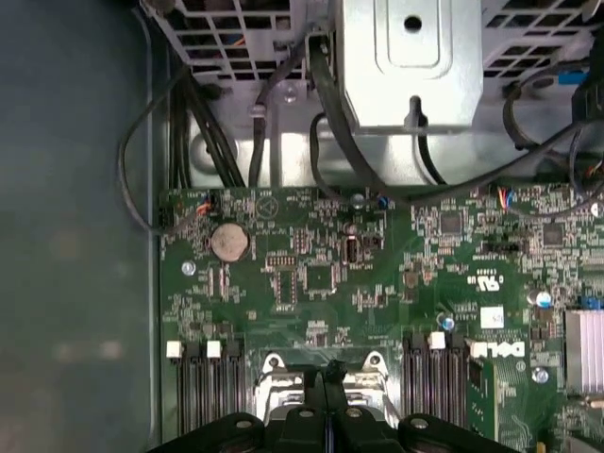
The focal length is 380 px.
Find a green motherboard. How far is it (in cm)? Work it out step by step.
Pixel: (456, 288)
Opposite edges: (161, 315), (564, 321)
Size in pixels = √((564 - 161)² + (321 - 315)²) = 403 px
Actual size ≈ 22.8 cm
Depth = focal length · actual size / size in pixels = 380 · 22.8 / 403 = 21.5 cm
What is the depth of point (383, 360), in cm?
20.8
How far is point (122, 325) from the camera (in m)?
0.169
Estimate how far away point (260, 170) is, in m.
0.226
